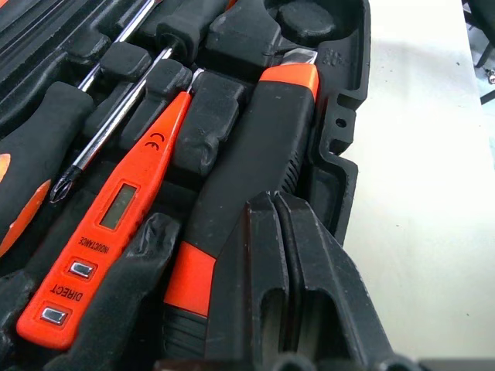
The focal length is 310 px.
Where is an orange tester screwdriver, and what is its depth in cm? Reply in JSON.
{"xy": [49, 321], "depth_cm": 8.2}
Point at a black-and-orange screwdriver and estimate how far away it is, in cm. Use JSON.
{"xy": [260, 160], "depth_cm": 11.4}
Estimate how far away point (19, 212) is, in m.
0.097
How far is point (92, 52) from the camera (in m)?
0.131
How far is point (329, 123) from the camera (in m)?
0.127
